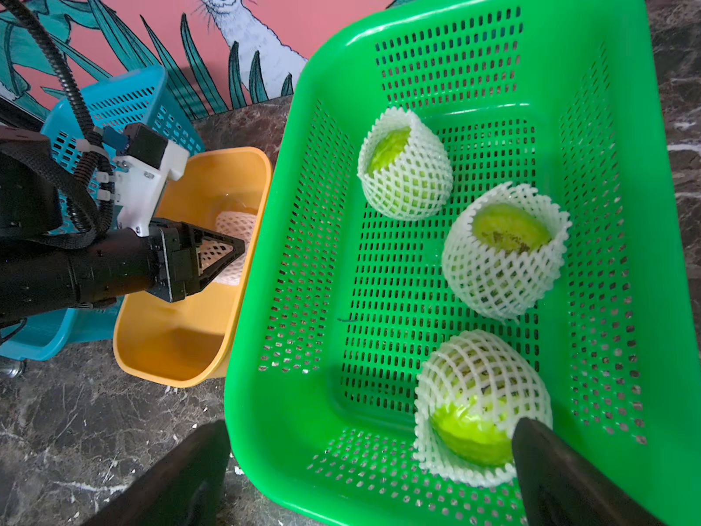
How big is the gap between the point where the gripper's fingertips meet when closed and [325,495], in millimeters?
108

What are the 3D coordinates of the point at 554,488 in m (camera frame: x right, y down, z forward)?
(0.052, 0.053, 0.071)

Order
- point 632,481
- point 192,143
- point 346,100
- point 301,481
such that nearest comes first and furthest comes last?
point 632,481 < point 301,481 < point 346,100 < point 192,143

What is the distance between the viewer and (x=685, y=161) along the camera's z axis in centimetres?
23.0

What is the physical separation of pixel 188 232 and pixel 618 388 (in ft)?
1.12

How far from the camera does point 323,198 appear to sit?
29.9 centimetres

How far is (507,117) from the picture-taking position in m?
0.30

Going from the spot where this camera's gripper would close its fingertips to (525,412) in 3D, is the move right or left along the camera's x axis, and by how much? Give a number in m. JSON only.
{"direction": "right", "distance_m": 0.092}

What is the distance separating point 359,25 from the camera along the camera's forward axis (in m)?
0.28

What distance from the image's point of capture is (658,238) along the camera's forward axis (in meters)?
0.14

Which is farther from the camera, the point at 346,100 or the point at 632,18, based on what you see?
the point at 346,100

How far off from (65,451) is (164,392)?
0.559 ft

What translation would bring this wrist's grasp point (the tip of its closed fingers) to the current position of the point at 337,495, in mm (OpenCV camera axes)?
(-13, 73, 75)

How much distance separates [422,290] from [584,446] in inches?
5.99

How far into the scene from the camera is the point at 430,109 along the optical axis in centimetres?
32.5

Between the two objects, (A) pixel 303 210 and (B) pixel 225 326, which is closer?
(A) pixel 303 210

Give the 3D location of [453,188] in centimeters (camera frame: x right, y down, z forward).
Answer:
(10.5, -7.0, 29.6)

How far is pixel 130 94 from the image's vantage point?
440mm

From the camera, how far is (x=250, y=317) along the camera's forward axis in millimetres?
228

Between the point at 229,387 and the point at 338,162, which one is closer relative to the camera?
the point at 229,387

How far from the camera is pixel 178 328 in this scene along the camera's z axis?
1.246 feet

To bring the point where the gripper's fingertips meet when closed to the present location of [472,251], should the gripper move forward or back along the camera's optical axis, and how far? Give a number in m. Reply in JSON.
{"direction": "forward", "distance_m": 0.094}

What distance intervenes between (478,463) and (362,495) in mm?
69

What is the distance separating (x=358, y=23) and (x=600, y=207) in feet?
0.84

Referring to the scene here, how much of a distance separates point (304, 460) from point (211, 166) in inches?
13.02

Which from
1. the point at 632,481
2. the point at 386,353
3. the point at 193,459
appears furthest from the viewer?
the point at 386,353

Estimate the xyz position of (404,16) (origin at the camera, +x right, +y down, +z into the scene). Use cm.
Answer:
(4.9, -20.7, 26.8)
